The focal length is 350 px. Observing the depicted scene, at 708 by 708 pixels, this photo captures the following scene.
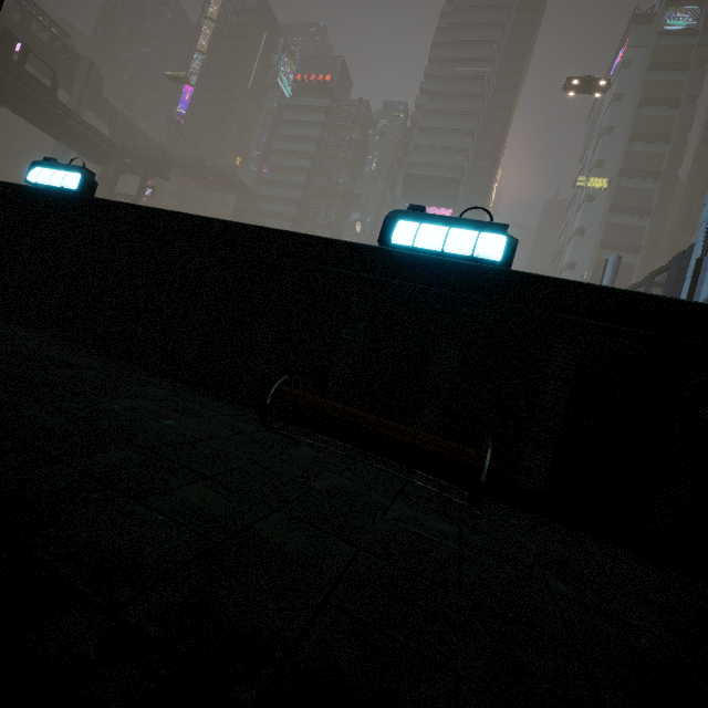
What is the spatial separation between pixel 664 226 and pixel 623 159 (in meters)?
12.3

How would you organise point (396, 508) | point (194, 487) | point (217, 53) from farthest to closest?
point (217, 53)
point (396, 508)
point (194, 487)

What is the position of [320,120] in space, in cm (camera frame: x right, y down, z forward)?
(-618, -4284, 6481)

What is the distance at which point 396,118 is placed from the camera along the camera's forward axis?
2506 inches

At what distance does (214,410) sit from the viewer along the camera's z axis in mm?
3197

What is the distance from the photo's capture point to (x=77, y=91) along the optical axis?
51.6 metres

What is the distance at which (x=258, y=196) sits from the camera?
67.9 meters

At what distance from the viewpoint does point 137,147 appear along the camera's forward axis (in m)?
45.7

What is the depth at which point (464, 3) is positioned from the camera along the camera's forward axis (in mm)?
57656

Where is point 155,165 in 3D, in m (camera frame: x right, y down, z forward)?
(-28.01, -26.61, 49.94)

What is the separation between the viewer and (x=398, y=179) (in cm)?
6372

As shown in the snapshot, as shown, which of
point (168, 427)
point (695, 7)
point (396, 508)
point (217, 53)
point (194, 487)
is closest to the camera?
point (194, 487)

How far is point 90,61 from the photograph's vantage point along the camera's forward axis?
51938 millimetres

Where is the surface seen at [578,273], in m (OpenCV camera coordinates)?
(36.94, -13.23, 58.38)

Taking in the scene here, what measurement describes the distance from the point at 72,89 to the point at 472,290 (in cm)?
7396

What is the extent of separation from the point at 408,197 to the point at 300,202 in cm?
2010

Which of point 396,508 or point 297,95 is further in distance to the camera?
point 297,95

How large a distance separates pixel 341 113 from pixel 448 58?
66.9 feet

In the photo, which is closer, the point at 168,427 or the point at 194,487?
the point at 194,487

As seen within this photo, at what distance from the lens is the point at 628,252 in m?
54.1

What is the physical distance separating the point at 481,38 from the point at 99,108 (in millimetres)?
62318

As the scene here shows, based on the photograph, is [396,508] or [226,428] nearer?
[396,508]

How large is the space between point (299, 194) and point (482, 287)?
223 feet
